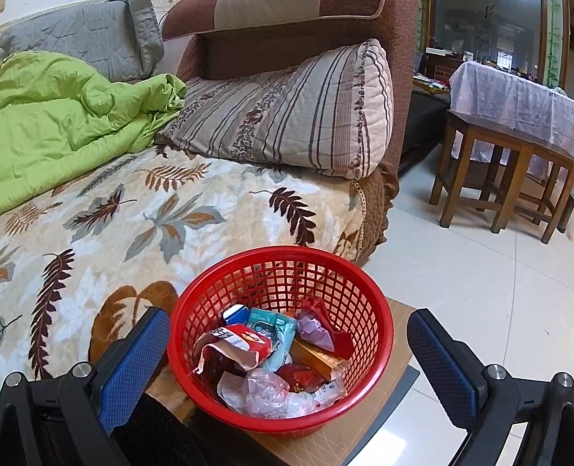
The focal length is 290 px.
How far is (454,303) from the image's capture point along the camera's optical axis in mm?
805

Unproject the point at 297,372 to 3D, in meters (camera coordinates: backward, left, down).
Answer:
(-0.265, -0.011, 0.141)

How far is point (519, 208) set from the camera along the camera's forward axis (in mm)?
1188

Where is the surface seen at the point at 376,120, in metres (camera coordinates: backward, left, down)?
(-0.479, -0.165, -0.206)

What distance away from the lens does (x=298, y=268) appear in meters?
0.337

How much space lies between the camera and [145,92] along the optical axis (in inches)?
24.68

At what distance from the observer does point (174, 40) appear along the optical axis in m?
0.853

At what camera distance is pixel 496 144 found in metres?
0.900

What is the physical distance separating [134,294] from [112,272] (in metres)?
0.054

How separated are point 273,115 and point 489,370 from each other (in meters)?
0.587

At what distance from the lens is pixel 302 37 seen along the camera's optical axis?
62.0 centimetres

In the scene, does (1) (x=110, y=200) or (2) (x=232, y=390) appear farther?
(1) (x=110, y=200)

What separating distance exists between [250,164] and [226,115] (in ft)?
0.569

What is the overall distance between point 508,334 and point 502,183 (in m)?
0.807

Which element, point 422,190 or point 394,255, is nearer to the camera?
point 394,255

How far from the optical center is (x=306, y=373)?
0.269m

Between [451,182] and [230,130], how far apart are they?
953 mm

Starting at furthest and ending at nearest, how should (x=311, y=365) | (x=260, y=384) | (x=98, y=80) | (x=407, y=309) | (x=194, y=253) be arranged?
(x=98, y=80)
(x=407, y=309)
(x=194, y=253)
(x=311, y=365)
(x=260, y=384)

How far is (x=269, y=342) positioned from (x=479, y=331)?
784 mm

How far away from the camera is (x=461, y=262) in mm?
965

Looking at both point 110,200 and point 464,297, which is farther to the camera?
point 464,297

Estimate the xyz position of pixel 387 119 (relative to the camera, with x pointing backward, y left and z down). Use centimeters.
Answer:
(-50.0, -19.5, -22.1)

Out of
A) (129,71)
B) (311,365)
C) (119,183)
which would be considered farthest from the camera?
(129,71)
